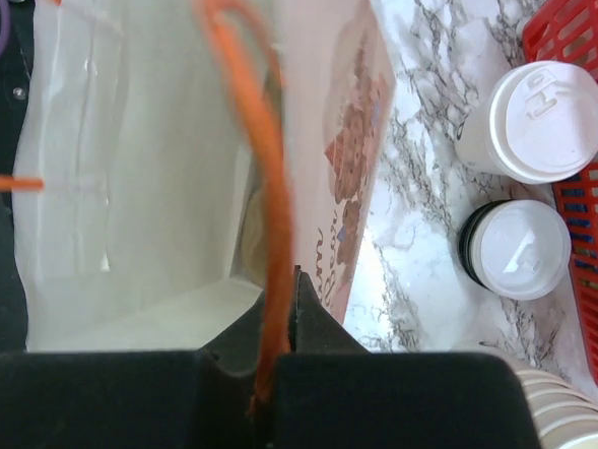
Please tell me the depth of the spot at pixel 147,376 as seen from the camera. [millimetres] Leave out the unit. 33
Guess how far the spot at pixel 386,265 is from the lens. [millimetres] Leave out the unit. 413
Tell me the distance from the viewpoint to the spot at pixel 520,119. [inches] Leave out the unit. 11.2
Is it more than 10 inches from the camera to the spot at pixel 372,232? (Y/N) Y
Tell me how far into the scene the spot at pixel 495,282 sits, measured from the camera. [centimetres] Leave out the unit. 36.8
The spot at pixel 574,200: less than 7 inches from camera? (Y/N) N
